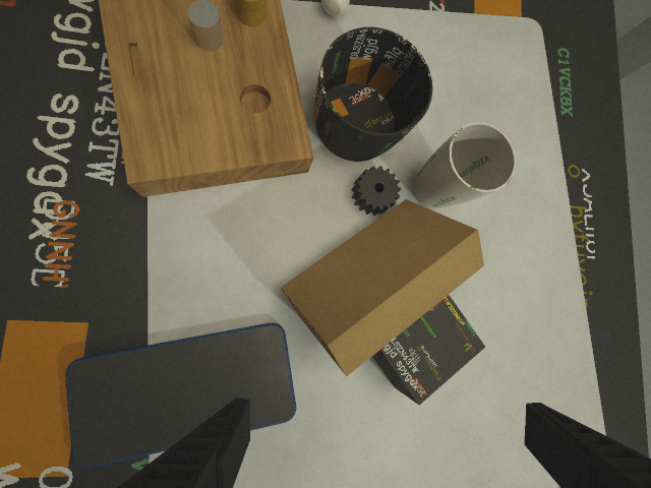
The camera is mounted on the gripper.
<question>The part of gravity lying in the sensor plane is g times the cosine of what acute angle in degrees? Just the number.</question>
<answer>77</answer>
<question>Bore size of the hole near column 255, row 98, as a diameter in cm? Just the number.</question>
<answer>2</answer>
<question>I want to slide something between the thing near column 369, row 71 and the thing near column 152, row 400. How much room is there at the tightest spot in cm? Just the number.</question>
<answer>15</answer>
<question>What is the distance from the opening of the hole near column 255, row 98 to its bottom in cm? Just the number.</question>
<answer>1</answer>
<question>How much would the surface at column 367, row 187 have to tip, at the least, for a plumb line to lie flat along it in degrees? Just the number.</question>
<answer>90</answer>
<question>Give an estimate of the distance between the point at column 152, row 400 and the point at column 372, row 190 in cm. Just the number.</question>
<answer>23</answer>
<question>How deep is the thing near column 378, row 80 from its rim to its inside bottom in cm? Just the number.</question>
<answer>6</answer>
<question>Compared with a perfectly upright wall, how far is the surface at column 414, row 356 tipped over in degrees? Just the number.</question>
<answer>90</answer>
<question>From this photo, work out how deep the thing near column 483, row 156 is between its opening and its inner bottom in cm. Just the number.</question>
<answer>7</answer>
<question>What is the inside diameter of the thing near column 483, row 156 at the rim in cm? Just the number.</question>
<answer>5</answer>
